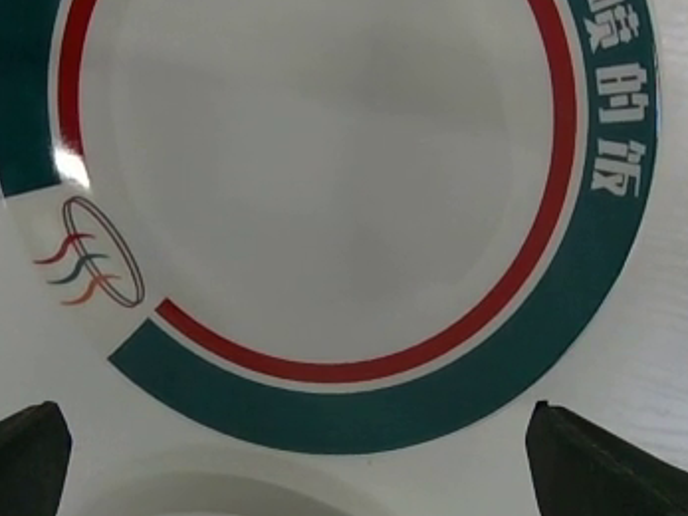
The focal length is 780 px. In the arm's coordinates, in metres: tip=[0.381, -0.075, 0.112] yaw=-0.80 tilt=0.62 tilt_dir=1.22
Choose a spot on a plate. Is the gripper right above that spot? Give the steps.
Plate: pixel (318, 104)
Going straight down, the gripper lands at: (401, 285)
Error right in the picture: about -0.025 m
Error up in the picture: about 0.055 m
Picture right, in the arm's axes = (cos(yaw), sin(yaw)) = (cos(-0.80), sin(-0.80)) = (0.697, -0.717)
Picture up, in the arm's axes = (-sin(yaw), cos(yaw)) = (0.717, 0.697)
Move = error right * picture right + error up * picture up = -0.025 * (0.697, -0.717) + 0.055 * (0.717, 0.697) = (0.022, 0.056) m
Target = tip + move = (0.381, -0.075) + (0.022, 0.056) = (0.403, -0.019) m
Distance to move = sqrt(0.022^2 + 0.056^2) = 0.060 m
Lined up (within 0.02 m)? 0.060 >= 0.02, so no
